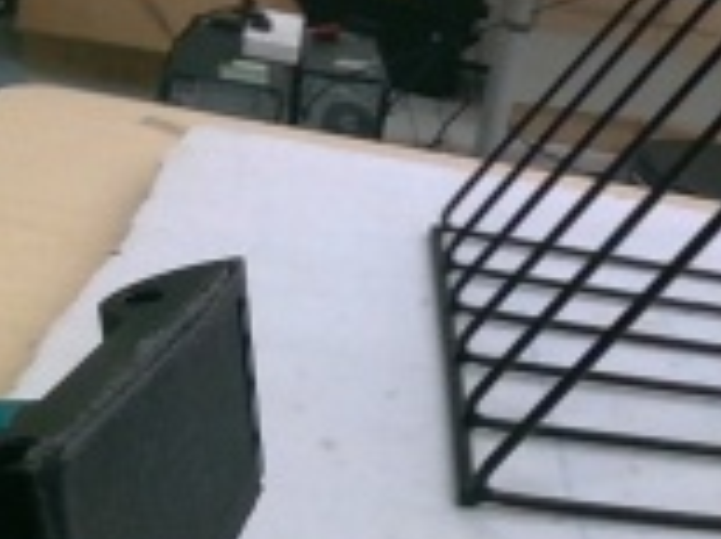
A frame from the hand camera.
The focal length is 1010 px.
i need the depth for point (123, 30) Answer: Approximately 248.7 centimetres
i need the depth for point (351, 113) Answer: Approximately 174.1 centimetres
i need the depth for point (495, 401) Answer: Approximately 27.3 centimetres
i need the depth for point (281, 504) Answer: Approximately 22.4 centimetres
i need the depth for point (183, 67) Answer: Approximately 155.2 centimetres
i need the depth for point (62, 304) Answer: Approximately 32.5 centimetres
